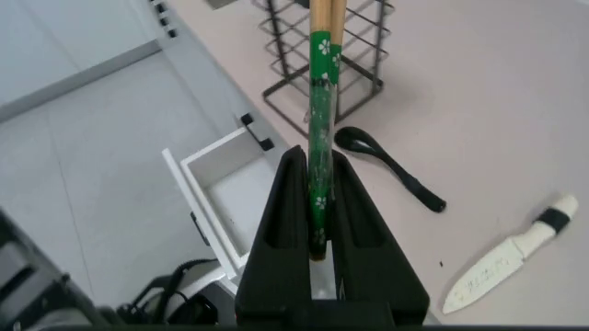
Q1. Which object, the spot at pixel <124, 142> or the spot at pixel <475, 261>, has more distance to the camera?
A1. spot at pixel <124, 142>

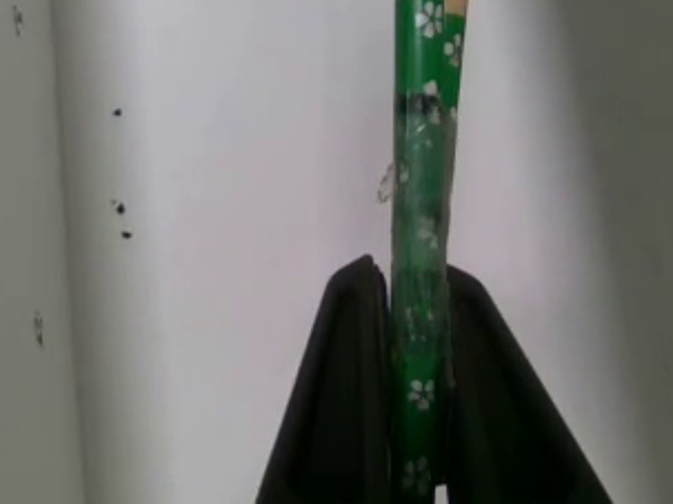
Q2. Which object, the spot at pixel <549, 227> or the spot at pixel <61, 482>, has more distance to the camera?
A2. spot at pixel <549, 227>

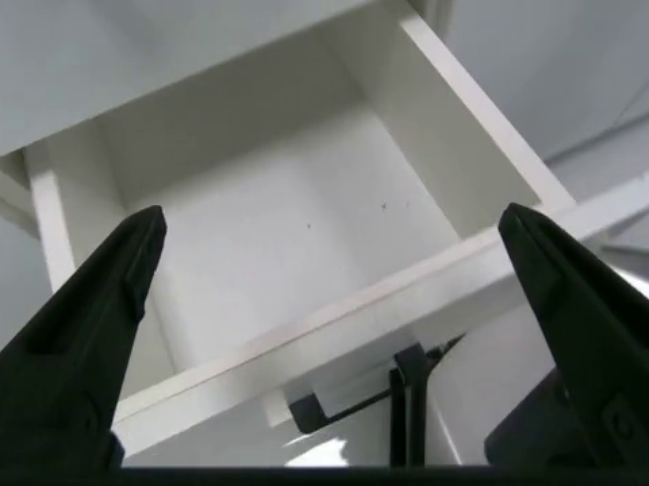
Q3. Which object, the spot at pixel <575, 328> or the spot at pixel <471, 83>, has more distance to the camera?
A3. spot at pixel <471, 83>

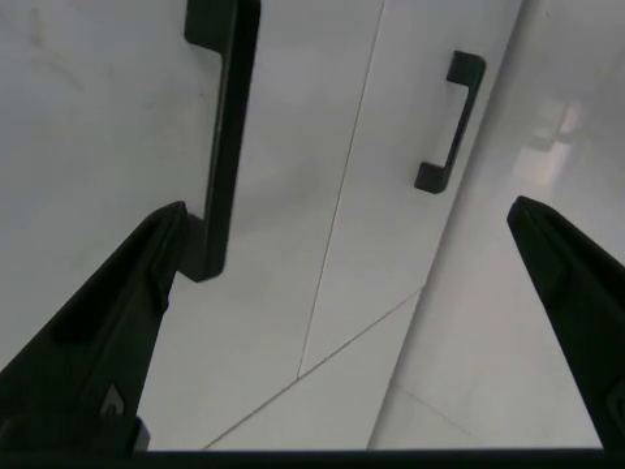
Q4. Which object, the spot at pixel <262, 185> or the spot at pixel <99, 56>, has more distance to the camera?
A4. spot at pixel <262, 185>

